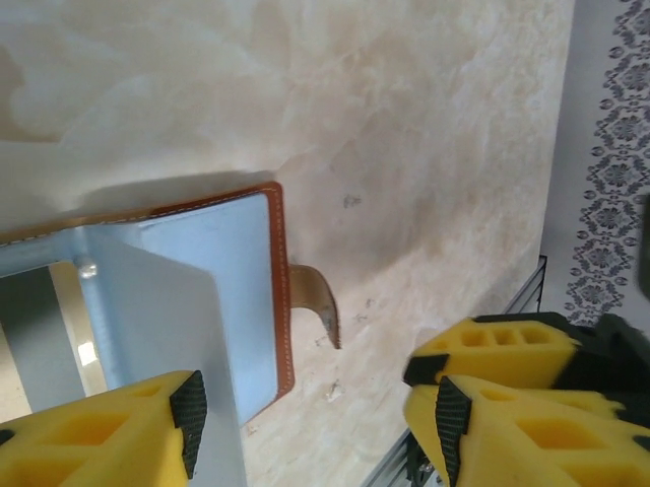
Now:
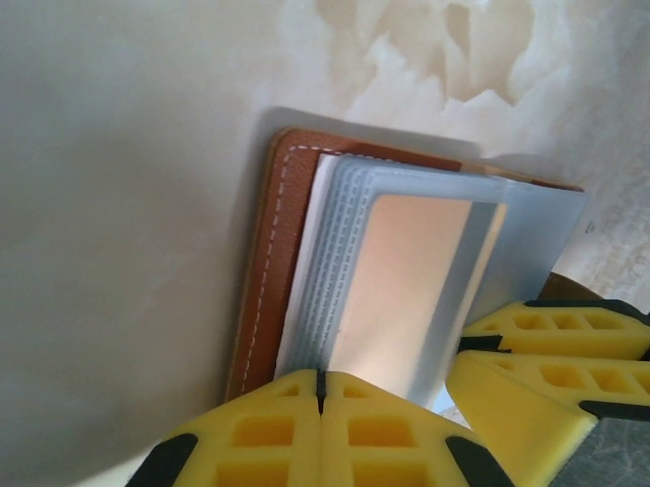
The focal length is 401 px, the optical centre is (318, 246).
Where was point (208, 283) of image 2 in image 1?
out of view
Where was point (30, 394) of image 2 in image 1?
out of view
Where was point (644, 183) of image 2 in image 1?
[415, 134]
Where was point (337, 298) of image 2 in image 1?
out of view
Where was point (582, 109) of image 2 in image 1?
[214, 105]
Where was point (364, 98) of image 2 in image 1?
out of view
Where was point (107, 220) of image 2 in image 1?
out of view
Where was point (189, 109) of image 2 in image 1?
out of view
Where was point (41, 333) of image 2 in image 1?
out of view
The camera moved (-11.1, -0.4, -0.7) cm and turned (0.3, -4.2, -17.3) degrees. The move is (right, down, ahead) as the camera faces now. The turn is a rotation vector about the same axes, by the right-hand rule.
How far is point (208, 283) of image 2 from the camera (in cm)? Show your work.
Same point in image 1: out of view, so can't triangulate
Depth ≈ 7.7 cm
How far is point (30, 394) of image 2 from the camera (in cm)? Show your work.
Same point in image 1: out of view, so can't triangulate
Depth ≈ 6.4 cm
